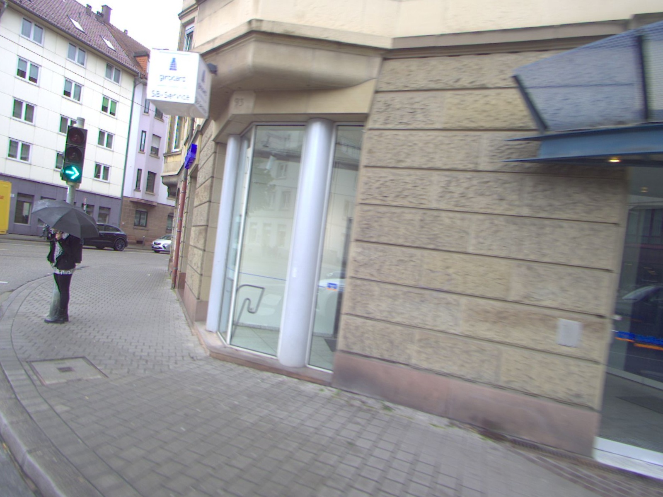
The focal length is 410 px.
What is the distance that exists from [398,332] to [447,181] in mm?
1536

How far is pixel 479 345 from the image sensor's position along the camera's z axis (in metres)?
3.92

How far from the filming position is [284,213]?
6.91 m

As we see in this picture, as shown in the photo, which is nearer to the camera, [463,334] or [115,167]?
[463,334]

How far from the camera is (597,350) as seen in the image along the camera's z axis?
3.61 m

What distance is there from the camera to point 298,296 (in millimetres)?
4719

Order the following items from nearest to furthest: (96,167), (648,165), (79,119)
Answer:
1. (648,165)
2. (79,119)
3. (96,167)

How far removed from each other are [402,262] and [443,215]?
60cm

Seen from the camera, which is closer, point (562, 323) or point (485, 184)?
point (562, 323)

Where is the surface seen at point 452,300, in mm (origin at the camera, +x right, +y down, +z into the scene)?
(1178, 494, 4054)

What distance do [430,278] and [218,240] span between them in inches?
128

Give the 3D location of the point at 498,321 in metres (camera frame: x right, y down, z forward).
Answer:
(1.56, 0.66, 3.90)

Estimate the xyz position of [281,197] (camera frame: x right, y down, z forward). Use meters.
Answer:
(-0.85, -0.83, 6.92)

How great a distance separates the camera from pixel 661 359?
6898 millimetres

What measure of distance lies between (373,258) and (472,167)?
1.28m

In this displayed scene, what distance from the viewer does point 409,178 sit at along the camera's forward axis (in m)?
4.20

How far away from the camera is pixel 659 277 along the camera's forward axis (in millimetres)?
7050

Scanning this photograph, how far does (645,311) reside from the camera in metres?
7.17

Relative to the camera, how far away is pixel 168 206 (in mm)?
39903

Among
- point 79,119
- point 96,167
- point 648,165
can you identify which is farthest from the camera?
point 96,167

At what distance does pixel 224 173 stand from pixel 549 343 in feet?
16.5

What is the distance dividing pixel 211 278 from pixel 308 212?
2.64 meters

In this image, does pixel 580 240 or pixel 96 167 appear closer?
pixel 580 240
